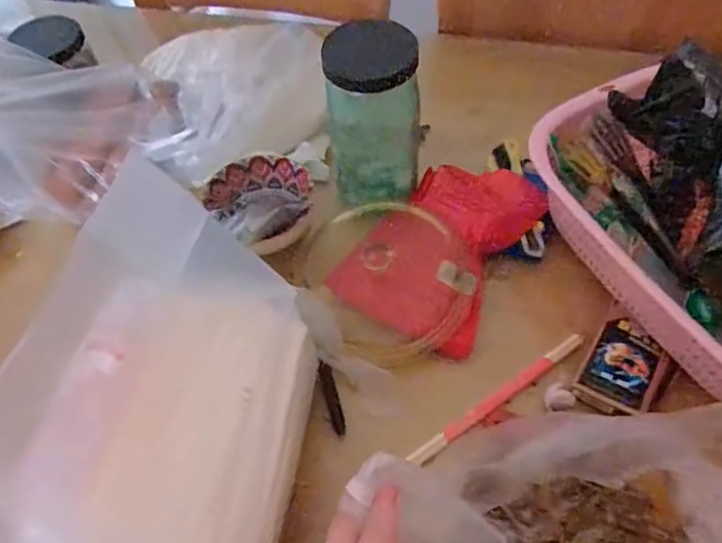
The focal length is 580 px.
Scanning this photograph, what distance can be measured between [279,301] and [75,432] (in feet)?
0.509

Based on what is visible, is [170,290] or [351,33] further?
[351,33]

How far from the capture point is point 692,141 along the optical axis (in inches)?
18.02

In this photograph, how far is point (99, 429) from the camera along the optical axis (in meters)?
0.310

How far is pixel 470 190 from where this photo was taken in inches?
22.42

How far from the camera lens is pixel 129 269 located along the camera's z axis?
316 mm

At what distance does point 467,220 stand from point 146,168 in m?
0.324

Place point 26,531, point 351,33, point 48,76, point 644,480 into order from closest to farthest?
point 26,531 < point 644,480 < point 351,33 < point 48,76

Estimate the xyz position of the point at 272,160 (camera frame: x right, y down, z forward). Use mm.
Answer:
(-89, -111, 586)

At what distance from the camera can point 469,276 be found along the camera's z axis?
21.02 inches

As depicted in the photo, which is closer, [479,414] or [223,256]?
[223,256]

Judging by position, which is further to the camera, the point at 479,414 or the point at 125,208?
the point at 479,414

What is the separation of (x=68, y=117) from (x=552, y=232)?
49.7 cm

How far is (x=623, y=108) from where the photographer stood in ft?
1.599

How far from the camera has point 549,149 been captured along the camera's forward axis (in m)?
0.525

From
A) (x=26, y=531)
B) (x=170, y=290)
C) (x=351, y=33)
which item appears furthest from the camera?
(x=351, y=33)

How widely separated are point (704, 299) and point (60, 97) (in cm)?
62.0

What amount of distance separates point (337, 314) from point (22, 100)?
364mm

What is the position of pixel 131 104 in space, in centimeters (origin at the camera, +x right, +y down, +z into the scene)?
(-23.7, -17.1, 60.1)

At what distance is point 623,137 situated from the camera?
19.49 inches

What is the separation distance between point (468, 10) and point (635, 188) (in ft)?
1.131

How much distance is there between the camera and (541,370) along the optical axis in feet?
1.650

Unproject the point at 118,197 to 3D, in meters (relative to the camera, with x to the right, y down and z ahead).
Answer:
(-0.127, -0.038, 0.304)
